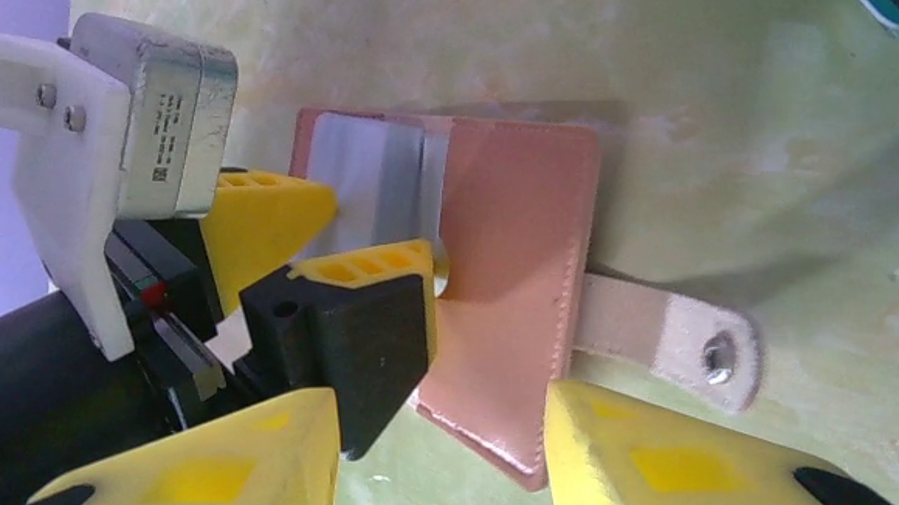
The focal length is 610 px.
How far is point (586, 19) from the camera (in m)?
0.18
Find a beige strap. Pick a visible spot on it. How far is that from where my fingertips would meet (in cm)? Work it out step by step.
Where the fingertips would meet: pixel (440, 412), depth ≈ 9.3 cm
Beige strap: pixel (695, 344), depth ≈ 15.6 cm
Forward = object depth - fingertip depth = 15.6 - 9.3 = 6.3 cm
Right of the fingertips ≈ 6.7 cm
Down from the fingertips ≈ 0.7 cm
Straight-line distance = sqrt(forward^2 + right^2 + down^2) = sqrt(6.3^2 + 6.7^2 + 0.7^2) = 9.2 cm
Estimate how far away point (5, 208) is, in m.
0.59
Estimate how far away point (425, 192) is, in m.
0.21
